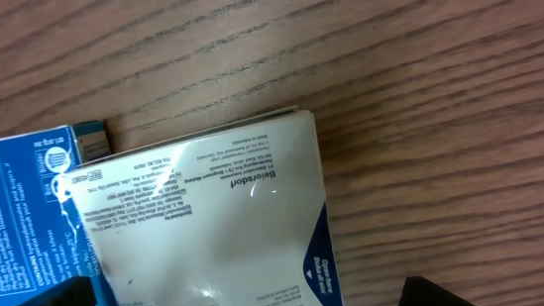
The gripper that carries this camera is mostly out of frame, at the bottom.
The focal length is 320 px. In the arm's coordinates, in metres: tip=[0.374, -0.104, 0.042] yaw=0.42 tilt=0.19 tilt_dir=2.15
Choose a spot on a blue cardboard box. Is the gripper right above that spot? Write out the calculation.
Blue cardboard box: pixel (9, 247)
Where the gripper would land: (243, 276)
Error right in the image ≈ -0.087 m
Error up in the image ≈ 0.004 m
Image right, in the arm's axes = (cos(yaw), sin(yaw)) = (cos(0.42), sin(0.42)) = (0.913, 0.408)
Image up, in the arm's axes = (-sin(yaw), cos(yaw)) = (-0.408, 0.913)
Move = error right × image right + error up × image up = -0.087 × (0.913, 0.408) + 0.004 × (-0.408, 0.913) = (-0.081, -0.032) m
Target = tip + move = (0.374, -0.104) + (-0.081, -0.032) = (0.293, -0.136) m
Distance to move = √((-0.081)² + (-0.032)²) = 0.087 m
Lined up (within 0.02 m)? 0.087 ≥ 0.02, so no
